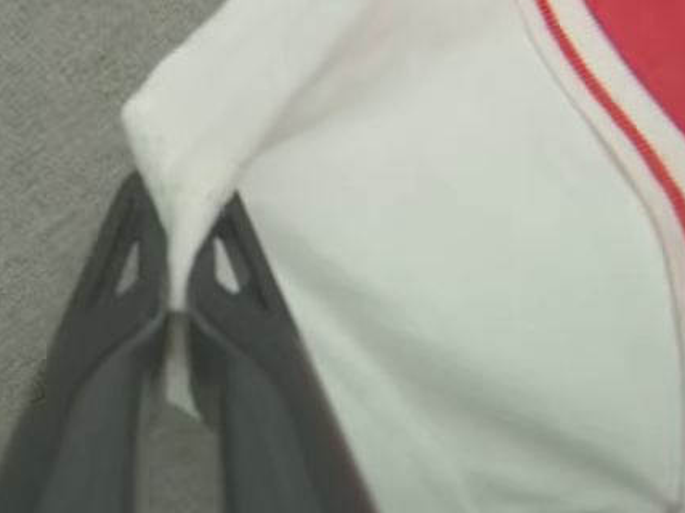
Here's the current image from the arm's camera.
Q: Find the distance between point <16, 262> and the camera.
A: The camera is 18.1 cm from point <16, 262>.
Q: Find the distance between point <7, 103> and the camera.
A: The camera is 18.9 cm from point <7, 103>.
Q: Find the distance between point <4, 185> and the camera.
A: The camera is 18.4 cm from point <4, 185>.
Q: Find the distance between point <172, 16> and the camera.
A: The camera is 19.7 cm from point <172, 16>.
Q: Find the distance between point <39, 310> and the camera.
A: The camera is 17.9 cm from point <39, 310>.
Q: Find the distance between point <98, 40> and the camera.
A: The camera is 19.4 cm from point <98, 40>.
